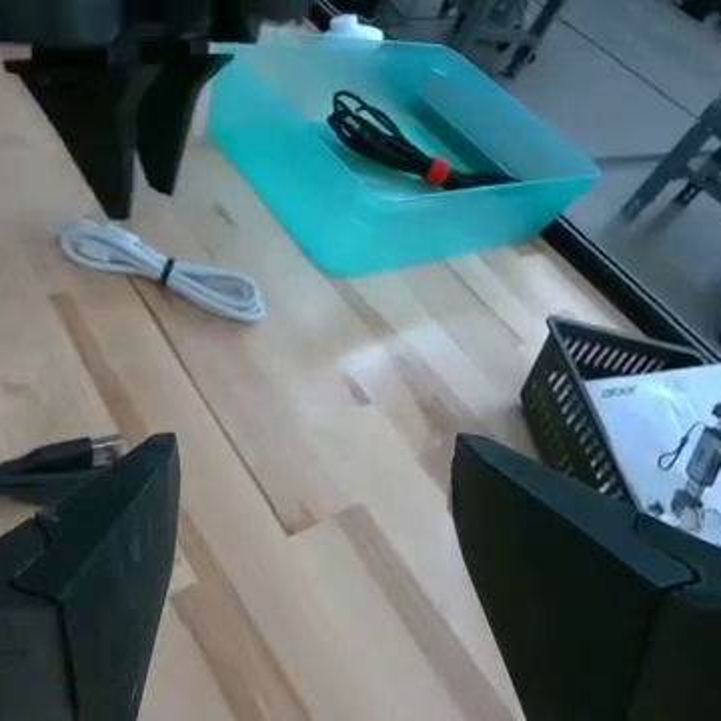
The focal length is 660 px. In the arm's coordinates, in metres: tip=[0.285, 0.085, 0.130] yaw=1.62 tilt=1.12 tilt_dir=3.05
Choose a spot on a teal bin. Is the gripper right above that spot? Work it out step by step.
Teal bin: pixel (371, 221)
Spot straight below the gripper: (173, 711)
Error right in the image ≈ 0.081 m
Error up in the image ≈ 0.245 m
Image right, in the arm's axes = (cos(yaw), sin(yaw)) = (cos(1.62), sin(1.62)) = (-0.049, 0.999)
Image up, in the arm's axes = (-sin(yaw), cos(yaw)) = (-0.999, -0.049)
Move = error right * image right + error up * image up = 0.081 * (-0.049, 0.999) + 0.245 * (-0.999, -0.049) = (-0.249, 0.069) m
Target = tip + move = (0.285, 0.085) + (-0.249, 0.069) = (0.036, 0.154) m
Length of the move = sqrt((-0.249)^2 + 0.069^2) = 0.258 m
Lined up (within 0.02 m)? 0.258 >= 0.02, so no
